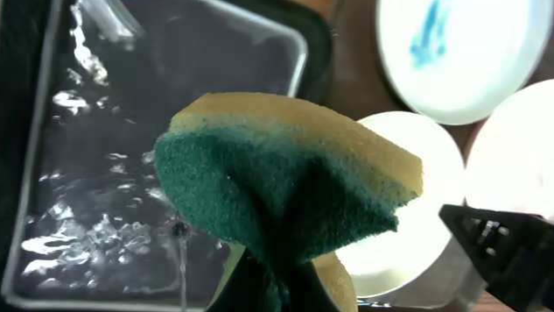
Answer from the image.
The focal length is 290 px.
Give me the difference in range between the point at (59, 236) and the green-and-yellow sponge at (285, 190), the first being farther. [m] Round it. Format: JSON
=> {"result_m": 0.13}
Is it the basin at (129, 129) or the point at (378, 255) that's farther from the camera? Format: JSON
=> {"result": "point at (378, 255)"}
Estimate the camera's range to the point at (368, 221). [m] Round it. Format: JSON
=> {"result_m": 0.07}
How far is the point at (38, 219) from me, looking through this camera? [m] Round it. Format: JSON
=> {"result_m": 0.20}
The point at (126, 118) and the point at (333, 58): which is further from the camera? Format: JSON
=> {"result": "point at (333, 58)"}
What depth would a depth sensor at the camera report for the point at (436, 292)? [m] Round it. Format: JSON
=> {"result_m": 0.34}
